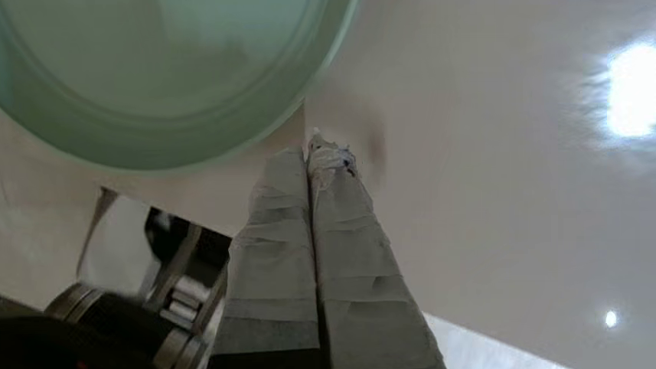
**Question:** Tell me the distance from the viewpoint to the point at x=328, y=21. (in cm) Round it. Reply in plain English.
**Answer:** The camera is separated from the point at x=328, y=21 by 20 cm.

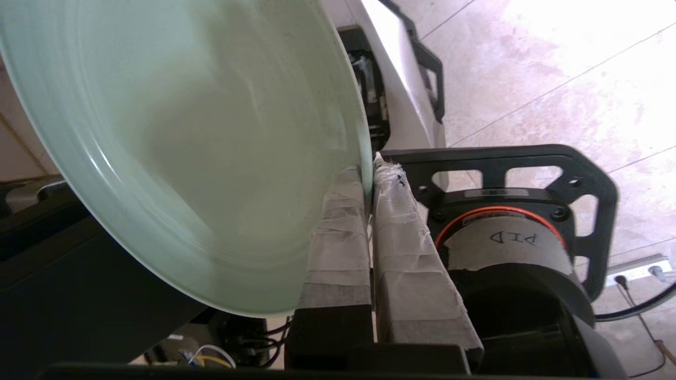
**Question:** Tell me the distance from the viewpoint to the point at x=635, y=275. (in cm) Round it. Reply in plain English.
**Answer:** The camera is separated from the point at x=635, y=275 by 124 cm.

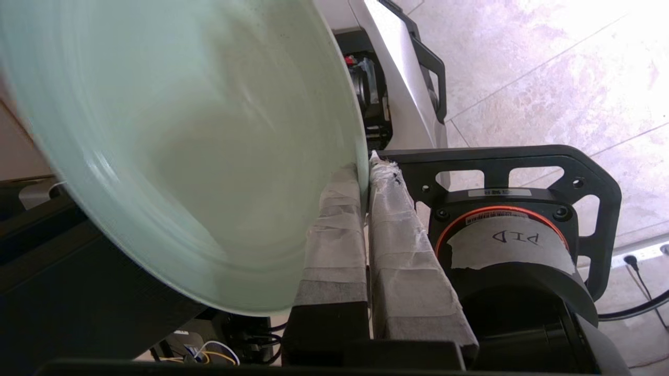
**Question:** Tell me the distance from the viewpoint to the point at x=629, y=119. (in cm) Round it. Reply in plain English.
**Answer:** The camera is separated from the point at x=629, y=119 by 95 cm.

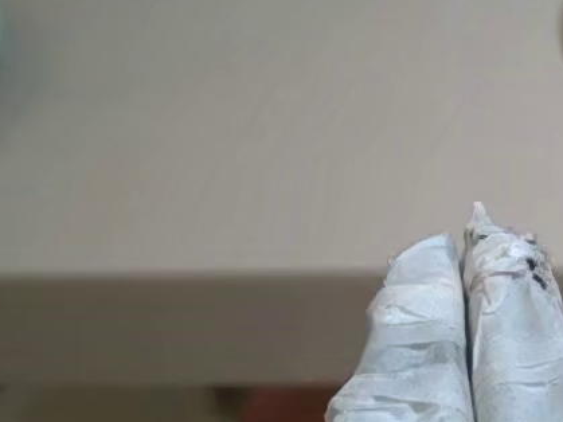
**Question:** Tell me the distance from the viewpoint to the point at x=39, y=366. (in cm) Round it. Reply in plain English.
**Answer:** The camera is separated from the point at x=39, y=366 by 43 cm.

